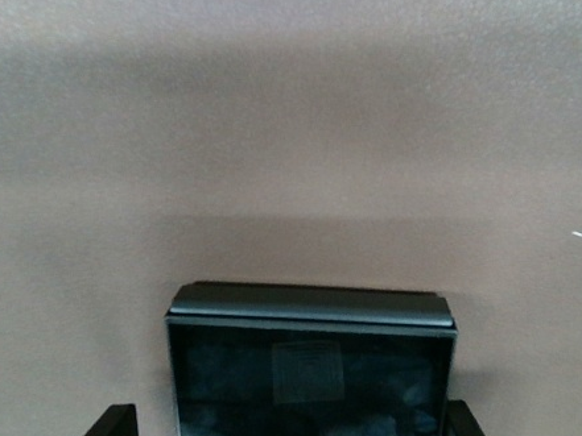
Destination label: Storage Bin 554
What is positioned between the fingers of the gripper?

A dark, box-like object

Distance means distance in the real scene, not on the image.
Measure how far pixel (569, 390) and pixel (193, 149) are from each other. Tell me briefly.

Roughly 12.4 cm.

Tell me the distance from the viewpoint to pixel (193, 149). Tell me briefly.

The depth is 12.9 cm.

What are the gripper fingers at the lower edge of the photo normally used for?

They are normally used for grasping and holding objects.

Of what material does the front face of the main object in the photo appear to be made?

It appears to be made of smooth, glossy plastic or glass.

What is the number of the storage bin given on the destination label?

The storage bin number is 554.

